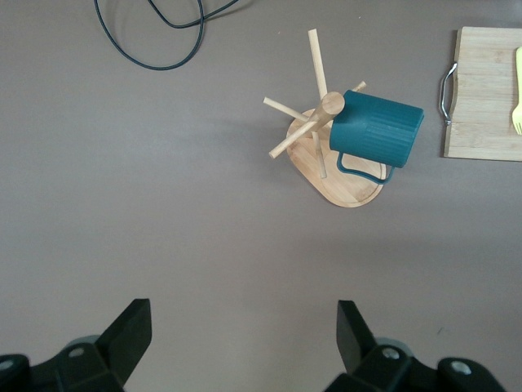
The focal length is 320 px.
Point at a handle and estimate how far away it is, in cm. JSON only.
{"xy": [453, 67], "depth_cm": 59.2}
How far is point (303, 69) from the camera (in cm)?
61.7
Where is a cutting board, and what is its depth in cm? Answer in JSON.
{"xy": [481, 132], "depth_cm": 59.8}
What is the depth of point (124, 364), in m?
0.124
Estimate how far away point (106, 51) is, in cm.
62.7
